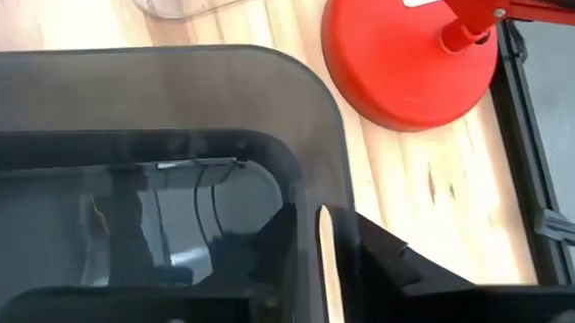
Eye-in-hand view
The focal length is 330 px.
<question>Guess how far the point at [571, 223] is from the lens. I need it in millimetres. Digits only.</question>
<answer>287</answer>
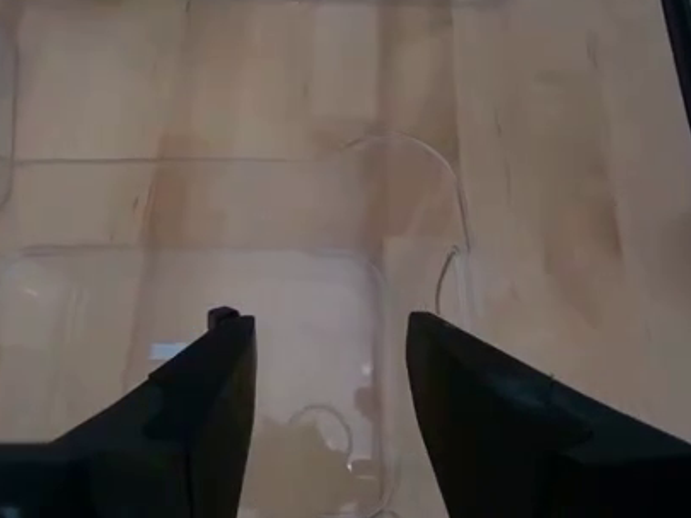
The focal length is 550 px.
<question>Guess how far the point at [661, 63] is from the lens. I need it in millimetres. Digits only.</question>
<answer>397</answer>
